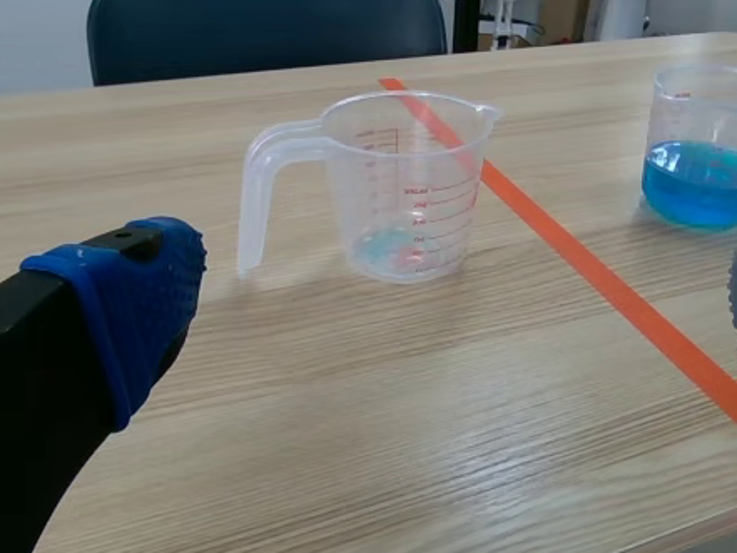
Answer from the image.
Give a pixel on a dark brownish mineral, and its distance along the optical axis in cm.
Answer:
Not visible.
distance camera the spot at pixel [129, 338]
Answer:
9.5 cm.
What's the camera's distance to the spot at pixel [498, 405]?
Answer:
29.5 cm.
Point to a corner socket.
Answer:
Not in view.
